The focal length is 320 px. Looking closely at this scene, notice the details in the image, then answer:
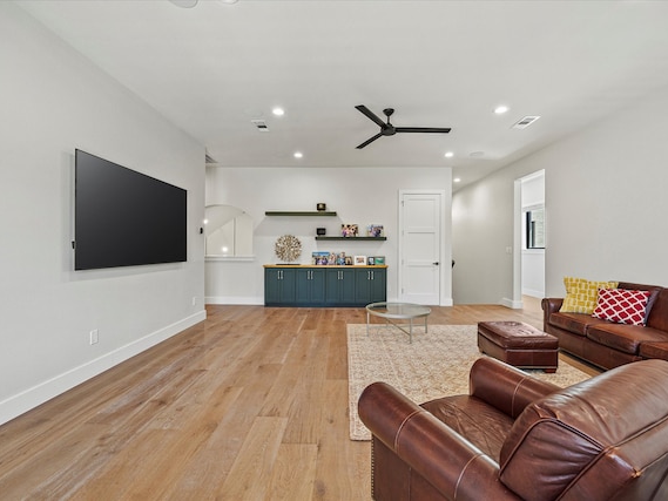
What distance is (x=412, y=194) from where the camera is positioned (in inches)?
256

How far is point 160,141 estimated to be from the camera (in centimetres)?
394

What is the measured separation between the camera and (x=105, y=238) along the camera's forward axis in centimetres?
296

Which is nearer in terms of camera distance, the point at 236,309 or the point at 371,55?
the point at 371,55

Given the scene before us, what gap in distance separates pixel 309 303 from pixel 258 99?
3.80 metres

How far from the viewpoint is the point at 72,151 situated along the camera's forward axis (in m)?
2.71

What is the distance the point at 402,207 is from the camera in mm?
6511

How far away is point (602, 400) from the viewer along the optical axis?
0.70 m

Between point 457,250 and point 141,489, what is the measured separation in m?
8.49

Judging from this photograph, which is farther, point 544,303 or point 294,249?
point 294,249

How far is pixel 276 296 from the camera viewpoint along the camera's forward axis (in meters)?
6.19

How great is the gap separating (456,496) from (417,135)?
4.52 m

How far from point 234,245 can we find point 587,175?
6.14 metres

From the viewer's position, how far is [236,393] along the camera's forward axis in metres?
2.56

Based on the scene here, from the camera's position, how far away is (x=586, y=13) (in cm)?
228

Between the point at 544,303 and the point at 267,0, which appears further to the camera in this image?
the point at 544,303

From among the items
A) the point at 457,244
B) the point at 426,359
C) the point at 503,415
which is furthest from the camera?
the point at 457,244

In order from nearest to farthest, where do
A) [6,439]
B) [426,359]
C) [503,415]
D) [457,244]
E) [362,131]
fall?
1. [503,415]
2. [6,439]
3. [426,359]
4. [362,131]
5. [457,244]

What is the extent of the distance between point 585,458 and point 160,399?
2716 millimetres

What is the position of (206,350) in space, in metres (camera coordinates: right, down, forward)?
(-1.46, 1.14, 3.64)

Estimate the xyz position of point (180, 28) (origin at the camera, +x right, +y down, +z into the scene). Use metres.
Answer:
(-1.18, -1.70, 2.44)

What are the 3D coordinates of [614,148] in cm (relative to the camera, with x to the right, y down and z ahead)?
(351, -128, 394)

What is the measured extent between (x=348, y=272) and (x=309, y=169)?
227cm
